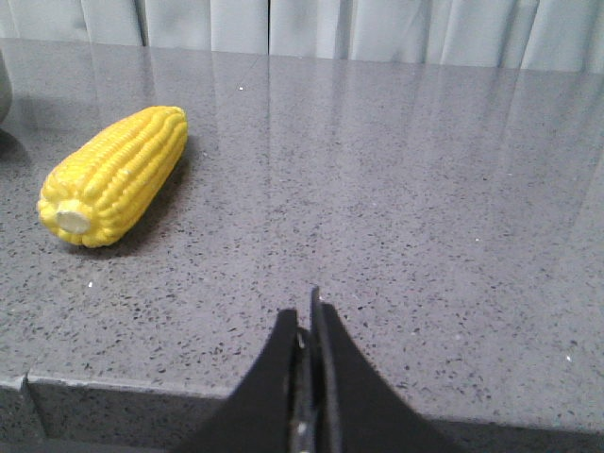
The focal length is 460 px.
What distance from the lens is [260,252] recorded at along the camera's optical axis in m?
0.266

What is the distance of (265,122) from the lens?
1.505 ft

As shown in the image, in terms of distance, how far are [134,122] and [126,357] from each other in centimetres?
17.2

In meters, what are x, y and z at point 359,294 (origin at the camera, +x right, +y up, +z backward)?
(0.031, -0.040, -0.237)

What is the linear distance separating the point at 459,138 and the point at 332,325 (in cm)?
38.4

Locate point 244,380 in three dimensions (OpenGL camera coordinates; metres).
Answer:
(-0.009, -0.029, -0.081)

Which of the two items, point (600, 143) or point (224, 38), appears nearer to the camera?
point (600, 143)

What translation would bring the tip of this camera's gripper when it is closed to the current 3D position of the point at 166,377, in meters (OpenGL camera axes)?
(-0.056, -0.033, -0.071)

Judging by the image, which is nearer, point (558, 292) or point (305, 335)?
point (305, 335)

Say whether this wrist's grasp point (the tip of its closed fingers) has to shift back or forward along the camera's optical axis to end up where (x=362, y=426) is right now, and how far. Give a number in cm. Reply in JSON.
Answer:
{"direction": "back", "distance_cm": 5.0}

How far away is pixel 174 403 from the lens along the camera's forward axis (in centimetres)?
18.4

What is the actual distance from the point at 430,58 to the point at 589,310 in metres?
0.573

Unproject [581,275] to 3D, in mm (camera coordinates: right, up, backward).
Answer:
(157, -33, -261)

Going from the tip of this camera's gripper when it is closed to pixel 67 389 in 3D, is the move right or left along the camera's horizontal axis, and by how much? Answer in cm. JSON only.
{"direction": "left", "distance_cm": 9.4}

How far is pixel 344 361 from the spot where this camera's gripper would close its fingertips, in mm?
32

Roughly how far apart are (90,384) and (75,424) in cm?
2.3

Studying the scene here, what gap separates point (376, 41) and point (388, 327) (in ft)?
1.945

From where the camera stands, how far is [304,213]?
30.6cm

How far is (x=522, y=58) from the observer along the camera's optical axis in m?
0.718

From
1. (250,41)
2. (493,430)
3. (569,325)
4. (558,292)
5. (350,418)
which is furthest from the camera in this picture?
(250,41)

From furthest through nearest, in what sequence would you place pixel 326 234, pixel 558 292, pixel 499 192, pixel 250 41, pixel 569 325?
pixel 250 41, pixel 499 192, pixel 326 234, pixel 558 292, pixel 569 325

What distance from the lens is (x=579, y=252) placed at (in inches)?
11.08

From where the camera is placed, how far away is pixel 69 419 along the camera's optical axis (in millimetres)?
191

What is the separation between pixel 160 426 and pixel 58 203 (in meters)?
0.125

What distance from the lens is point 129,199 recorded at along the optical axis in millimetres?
255

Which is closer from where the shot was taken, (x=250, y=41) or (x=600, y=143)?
(x=600, y=143)

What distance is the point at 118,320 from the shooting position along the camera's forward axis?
0.704ft
